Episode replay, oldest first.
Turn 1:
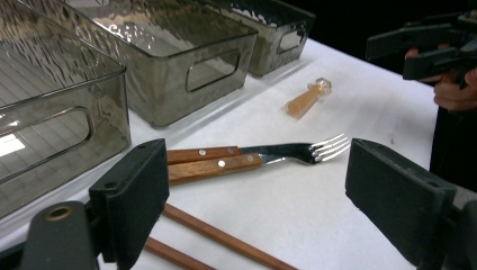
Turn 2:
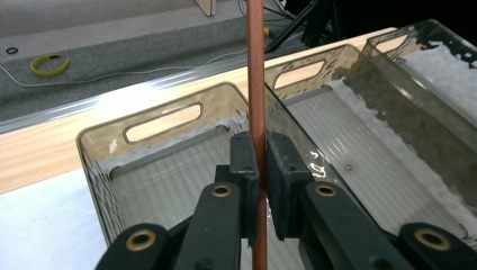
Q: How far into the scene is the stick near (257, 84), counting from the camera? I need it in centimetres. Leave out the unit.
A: 9.5
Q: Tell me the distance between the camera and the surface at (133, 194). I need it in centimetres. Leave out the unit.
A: 25.8
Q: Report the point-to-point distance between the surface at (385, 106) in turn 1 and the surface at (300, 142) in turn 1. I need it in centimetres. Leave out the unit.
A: 20.5
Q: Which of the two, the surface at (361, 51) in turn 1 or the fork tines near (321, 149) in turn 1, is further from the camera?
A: surface at (361, 51) in turn 1
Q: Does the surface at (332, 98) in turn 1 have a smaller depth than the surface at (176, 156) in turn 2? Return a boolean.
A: false
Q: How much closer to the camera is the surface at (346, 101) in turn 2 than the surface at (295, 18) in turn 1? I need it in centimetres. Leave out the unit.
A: 6.2
